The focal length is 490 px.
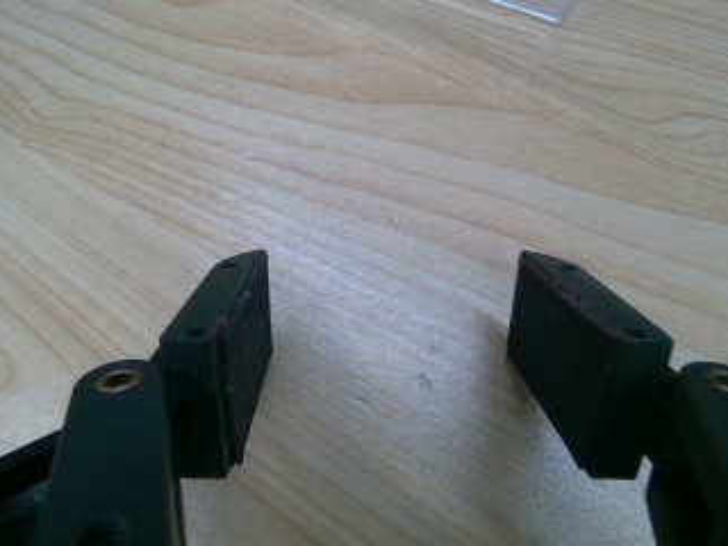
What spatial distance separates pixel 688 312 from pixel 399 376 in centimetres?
6.9

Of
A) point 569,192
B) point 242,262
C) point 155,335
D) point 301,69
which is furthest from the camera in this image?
point 301,69

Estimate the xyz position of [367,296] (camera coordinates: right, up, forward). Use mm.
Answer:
(1, -6, 115)

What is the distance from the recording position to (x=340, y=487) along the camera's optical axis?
9.4 centimetres

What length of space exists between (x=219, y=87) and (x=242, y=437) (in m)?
0.113

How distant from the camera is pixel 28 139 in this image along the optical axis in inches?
5.32

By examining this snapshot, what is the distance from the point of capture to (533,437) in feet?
0.329

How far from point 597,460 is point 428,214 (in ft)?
0.234

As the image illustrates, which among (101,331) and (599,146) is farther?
(599,146)

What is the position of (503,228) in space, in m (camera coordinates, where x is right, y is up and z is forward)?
(0.035, 0.011, 0.125)

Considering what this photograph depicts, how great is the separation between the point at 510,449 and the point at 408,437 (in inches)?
0.81

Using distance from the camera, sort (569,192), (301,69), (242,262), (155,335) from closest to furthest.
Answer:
1. (242,262)
2. (155,335)
3. (569,192)
4. (301,69)

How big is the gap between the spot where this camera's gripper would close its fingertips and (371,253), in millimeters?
13

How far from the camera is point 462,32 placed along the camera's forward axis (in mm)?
163

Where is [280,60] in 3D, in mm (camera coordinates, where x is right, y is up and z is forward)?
(-26, 67, 154)

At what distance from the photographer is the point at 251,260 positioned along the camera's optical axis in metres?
0.088

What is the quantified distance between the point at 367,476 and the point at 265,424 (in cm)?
2.3

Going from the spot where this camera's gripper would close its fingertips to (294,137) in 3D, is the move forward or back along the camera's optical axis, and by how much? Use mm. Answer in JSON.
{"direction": "forward", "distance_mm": 28}

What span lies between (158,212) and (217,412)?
75mm

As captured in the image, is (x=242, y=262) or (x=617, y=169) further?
(x=617, y=169)

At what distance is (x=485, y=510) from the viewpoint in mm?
93

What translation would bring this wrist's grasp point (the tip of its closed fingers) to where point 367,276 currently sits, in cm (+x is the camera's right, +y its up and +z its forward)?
(-0.4, 0.3, 0.7)

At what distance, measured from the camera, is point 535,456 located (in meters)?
0.099

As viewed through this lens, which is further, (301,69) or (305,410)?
(301,69)

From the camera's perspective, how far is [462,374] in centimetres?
10.6

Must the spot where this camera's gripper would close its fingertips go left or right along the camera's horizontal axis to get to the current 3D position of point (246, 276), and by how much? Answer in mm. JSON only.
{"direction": "left", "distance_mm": 25}

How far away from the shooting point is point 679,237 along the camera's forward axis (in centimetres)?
12.6
